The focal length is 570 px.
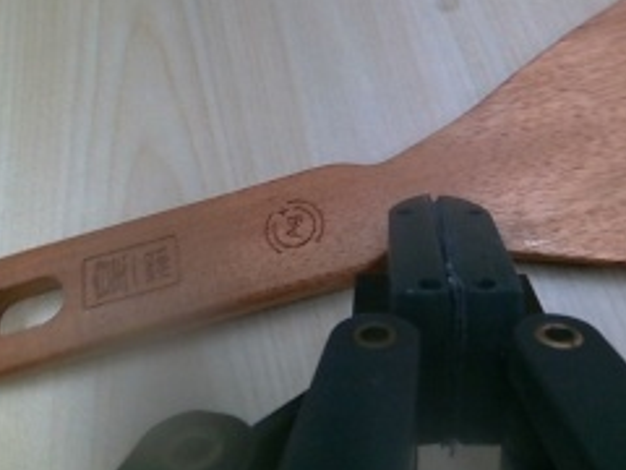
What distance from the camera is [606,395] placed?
2.24 inches

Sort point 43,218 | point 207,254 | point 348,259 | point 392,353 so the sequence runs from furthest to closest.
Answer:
point 43,218 > point 207,254 > point 348,259 > point 392,353

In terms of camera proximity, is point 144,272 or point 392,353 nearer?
point 392,353

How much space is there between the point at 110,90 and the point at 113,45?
0.01 m

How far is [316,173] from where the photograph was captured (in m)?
0.11

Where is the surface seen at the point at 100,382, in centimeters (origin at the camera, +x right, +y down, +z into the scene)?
(-4.1, 2.9, 12.0)

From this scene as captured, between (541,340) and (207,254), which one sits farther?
(207,254)

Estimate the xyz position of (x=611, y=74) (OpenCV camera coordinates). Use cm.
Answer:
(5.4, -2.9, 9.6)

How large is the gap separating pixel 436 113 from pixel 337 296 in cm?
5.4

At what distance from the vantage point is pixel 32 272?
0.12 metres

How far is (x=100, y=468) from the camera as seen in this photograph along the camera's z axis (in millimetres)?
113

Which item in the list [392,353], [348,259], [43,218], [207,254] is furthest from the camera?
[43,218]

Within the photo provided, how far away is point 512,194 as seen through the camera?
91mm

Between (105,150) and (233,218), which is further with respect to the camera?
(105,150)

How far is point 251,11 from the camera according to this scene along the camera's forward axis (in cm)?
14.9

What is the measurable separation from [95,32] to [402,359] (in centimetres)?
13.4

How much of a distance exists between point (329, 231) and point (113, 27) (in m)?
0.10

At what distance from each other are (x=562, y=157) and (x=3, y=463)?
0.12m

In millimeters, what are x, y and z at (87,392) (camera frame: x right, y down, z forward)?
(-44, 31, 119)

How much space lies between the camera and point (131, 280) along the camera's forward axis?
118mm

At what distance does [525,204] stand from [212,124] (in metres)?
0.08

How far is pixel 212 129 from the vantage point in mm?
137

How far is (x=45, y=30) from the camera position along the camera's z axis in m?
0.16
